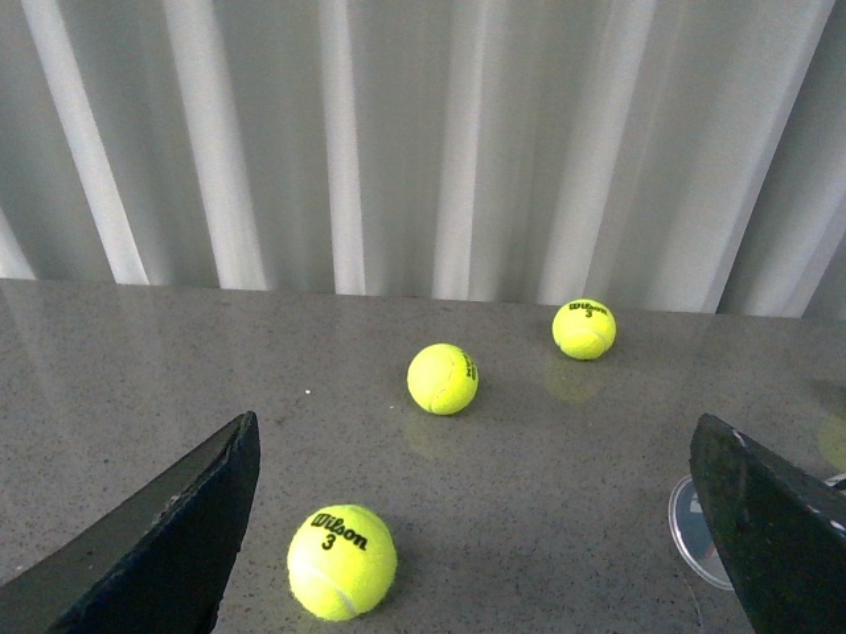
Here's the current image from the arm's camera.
What's the left-right, up-down, front-back correction to get the jaws on the yellow ball at (341,554)? Measure in inches. Reply in plain English.
=> Measured from the fingertips in the gripper frame, the yellow ball at (341,554) lies 2.2 inches to the left, 8.1 inches down and 4.9 inches forward.
